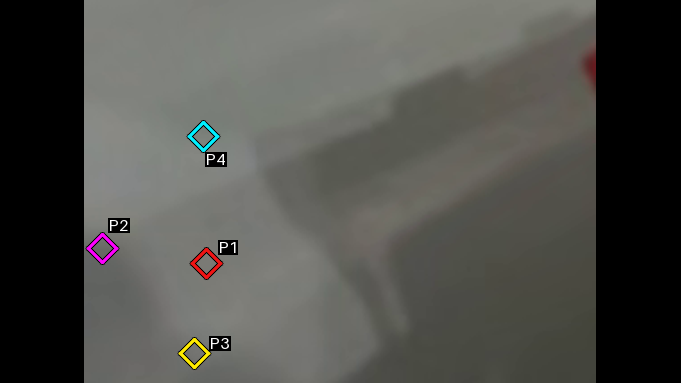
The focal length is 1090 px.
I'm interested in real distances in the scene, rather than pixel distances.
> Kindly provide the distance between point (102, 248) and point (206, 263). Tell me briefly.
About 1.2 centimetres, straight-line.
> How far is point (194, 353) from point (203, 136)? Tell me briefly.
Estimated: 2.6 centimetres.
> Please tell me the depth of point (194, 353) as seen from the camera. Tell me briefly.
It's roughly 12.9 centimetres from the lens.
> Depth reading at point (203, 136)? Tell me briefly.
Approximately 13.4 centimetres.
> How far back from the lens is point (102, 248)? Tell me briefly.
Point (102, 248) sits about 12.7 centimetres away.
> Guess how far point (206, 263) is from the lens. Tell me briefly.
It's 13.2 centimetres away.
